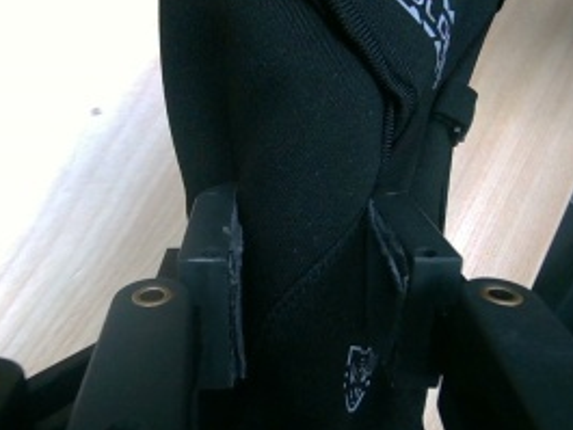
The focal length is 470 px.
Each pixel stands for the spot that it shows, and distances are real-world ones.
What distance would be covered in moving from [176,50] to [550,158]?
250 mm

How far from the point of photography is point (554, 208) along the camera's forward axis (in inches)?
10.61

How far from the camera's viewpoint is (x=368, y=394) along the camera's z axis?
0.313 ft

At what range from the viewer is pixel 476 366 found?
69mm

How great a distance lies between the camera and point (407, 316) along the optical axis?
0.082 meters

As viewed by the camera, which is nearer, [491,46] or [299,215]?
[299,215]

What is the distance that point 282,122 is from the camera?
3.50 inches

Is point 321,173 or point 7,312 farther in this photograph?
point 7,312

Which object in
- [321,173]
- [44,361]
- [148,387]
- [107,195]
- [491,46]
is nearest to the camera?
[148,387]

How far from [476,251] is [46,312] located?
0.211 meters

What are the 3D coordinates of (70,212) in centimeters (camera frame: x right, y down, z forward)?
(-9.7, -0.1, 20.7)

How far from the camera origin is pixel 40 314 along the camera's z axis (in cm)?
19.3

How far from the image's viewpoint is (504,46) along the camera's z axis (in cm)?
29.4

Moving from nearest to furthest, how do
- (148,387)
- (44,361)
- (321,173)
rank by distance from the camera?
1. (148,387)
2. (321,173)
3. (44,361)

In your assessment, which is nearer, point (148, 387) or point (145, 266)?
point (148, 387)

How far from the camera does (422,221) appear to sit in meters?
0.091

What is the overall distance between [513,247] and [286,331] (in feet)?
0.675

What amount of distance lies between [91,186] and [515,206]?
22.1 centimetres

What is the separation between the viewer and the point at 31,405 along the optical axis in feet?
0.210

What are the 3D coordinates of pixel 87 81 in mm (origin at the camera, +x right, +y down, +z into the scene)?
(-96, -65, 224)

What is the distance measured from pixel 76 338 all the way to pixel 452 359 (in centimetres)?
16.7

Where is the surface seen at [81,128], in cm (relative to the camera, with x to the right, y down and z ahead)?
(-9.7, -4.1, 21.8)

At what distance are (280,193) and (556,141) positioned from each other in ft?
0.828
